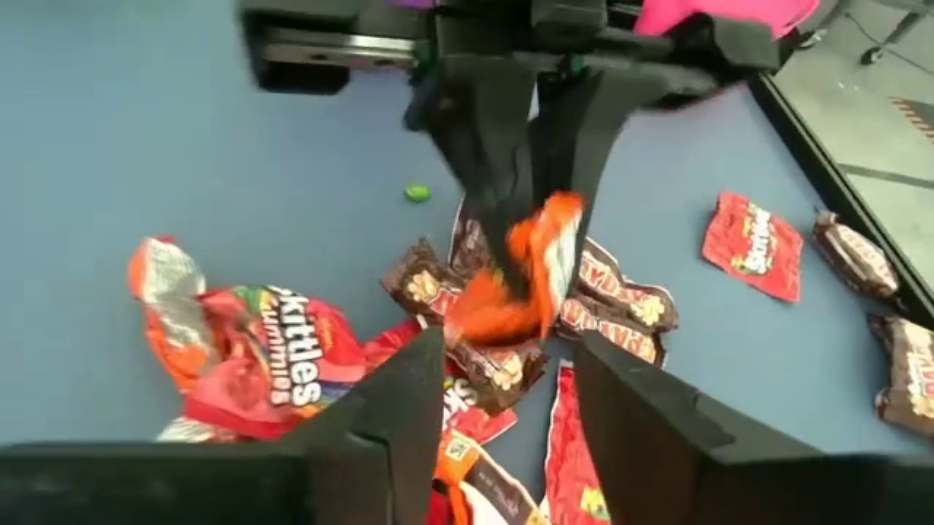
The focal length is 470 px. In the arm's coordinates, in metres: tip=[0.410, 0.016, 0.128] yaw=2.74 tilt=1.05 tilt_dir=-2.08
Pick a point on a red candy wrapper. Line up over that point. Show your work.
Red candy wrapper: at (753, 242)
Where the gripper would land: (451, 467)
Error right in the image ≈ 0.224 m
Error up in the image ≈ 0.180 m
Image right, in the arm's axes = (cos(yaw), sin(yaw)) = (cos(2.74), sin(2.74)) = (-0.920, 0.391)
Image up, in the arm's axes = (-sin(yaw), cos(yaw)) = (-0.391, -0.920)
Move = error right * image right + error up * image up = 0.224 * (-0.920, 0.391) + 0.180 * (-0.391, -0.920) = (-0.276, -0.078) m
New position = tip + move = (0.410, 0.016) + (-0.276, -0.078) = (0.134, -0.062) m
Length of the move = sqrt((-0.276)^2 + (-0.078)^2) = 0.287 m
Lined up before the move (within 0.02 m)? 0.287 >= 0.02, so no
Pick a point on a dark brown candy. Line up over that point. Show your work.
Dark brown candy: at (854, 255)
Where the gripper would land: (451, 467)
Error right in the image ≈ 0.306 m
Error up in the image ≈ 0.177 m
Image right, in the arm's axes = (cos(yaw), sin(yaw)) = (cos(2.74), sin(2.74)) = (-0.920, 0.391)
Image up, in the arm's axes = (-sin(yaw), cos(yaw)) = (-0.391, -0.920)
Move = error right * image right + error up * image up = 0.306 * (-0.920, 0.391) + 0.177 * (-0.391, -0.920) = (-0.351, -0.043) m
New position = tip + move = (0.410, 0.016) + (-0.351, -0.043) = (0.059, -0.027) m
Length of the move = sqrt((-0.351)^2 + (-0.043)^2) = 0.354 m
Lined up before the move (within 0.02 m)? 0.354 >= 0.02, so no
